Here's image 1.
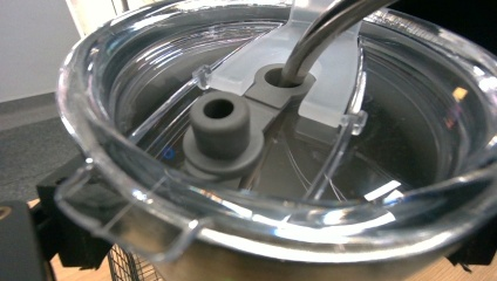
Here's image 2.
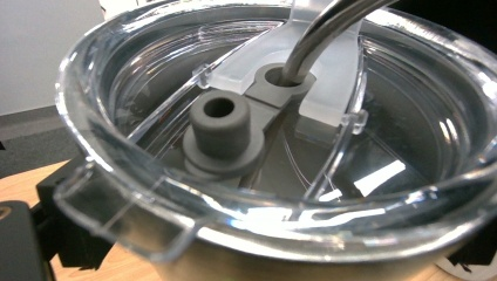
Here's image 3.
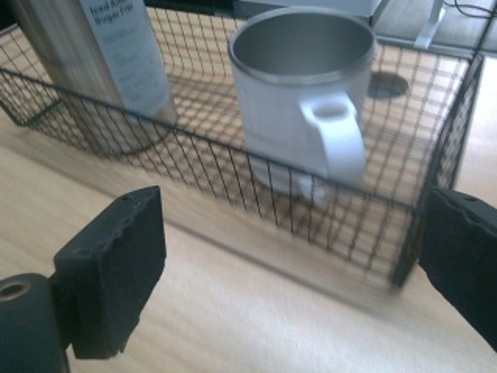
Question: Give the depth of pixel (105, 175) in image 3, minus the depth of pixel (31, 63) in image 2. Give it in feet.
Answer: -3.3 ft

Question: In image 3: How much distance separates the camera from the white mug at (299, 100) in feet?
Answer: 0.6 ft

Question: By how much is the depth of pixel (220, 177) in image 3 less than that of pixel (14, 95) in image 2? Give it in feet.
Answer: 3.5 ft

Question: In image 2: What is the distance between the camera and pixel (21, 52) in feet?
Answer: 4.1 ft

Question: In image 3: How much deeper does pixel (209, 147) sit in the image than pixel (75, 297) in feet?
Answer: 0.8 ft

